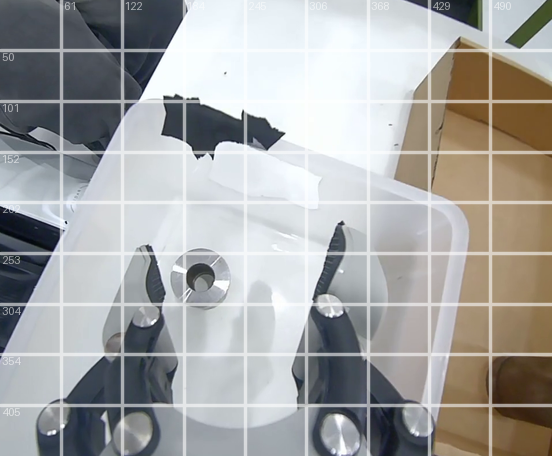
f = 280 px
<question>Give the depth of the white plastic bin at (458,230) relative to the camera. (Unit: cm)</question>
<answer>15.5 cm or so.</answer>
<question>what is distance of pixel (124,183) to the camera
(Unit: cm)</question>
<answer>Approximately 15.4 cm.</answer>
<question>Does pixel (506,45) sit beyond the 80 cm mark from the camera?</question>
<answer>Nope.</answer>
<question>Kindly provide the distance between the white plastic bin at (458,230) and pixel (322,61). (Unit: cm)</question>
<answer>It comes to 24.4 cm.</answer>
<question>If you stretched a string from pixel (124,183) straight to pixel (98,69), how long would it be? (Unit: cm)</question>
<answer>34.3 cm</answer>
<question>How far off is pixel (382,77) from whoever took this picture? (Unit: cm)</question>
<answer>The camera is 31.6 cm from pixel (382,77).</answer>
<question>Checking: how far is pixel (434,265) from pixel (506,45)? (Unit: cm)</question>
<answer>Somewhere around 39.9 cm.</answer>
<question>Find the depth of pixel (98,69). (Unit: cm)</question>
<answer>37.5 cm, roughly.</answer>
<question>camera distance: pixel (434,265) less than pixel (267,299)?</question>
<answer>Yep.</answer>
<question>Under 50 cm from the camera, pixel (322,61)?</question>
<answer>Yep.</answer>
